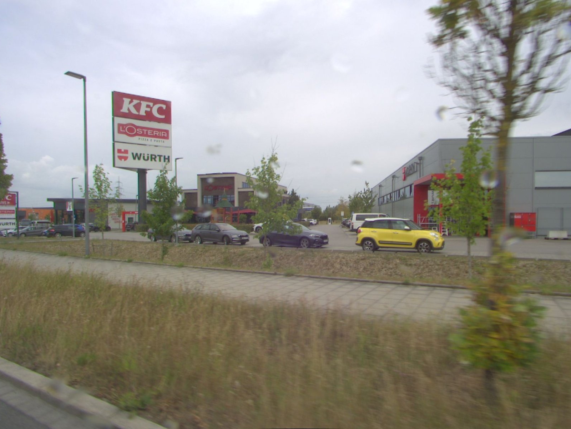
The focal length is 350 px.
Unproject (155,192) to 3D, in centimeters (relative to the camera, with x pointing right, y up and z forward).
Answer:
(-670, 111, 1843)

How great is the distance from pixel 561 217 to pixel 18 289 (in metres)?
28.8

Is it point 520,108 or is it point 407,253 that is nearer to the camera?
point 520,108

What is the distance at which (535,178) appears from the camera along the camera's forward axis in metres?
23.2

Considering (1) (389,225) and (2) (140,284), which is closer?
(2) (140,284)

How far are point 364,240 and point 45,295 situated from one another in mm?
13584

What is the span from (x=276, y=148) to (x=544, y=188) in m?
19.8

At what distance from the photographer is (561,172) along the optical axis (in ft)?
76.4

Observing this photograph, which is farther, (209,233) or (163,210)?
(209,233)

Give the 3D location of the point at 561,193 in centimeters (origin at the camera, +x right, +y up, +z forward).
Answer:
(1865, 137, 2303)

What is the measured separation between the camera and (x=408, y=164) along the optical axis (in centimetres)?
3382

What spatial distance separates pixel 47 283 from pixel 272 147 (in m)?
9.23

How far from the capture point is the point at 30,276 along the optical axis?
848 centimetres

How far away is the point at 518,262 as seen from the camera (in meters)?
2.60

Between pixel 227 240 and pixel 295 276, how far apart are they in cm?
1507

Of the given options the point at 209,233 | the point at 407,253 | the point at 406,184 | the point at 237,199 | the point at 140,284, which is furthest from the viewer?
the point at 237,199

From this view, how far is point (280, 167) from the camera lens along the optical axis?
49.6 feet

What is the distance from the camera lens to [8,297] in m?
7.02

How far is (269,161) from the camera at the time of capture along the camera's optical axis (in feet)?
49.8

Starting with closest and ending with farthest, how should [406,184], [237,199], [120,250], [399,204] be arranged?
1. [120,250]
2. [406,184]
3. [399,204]
4. [237,199]

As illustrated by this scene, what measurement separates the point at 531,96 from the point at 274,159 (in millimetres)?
13104

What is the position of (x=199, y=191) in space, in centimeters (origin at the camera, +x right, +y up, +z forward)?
(-1571, 393, 6479)

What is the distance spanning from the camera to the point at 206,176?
6432 centimetres
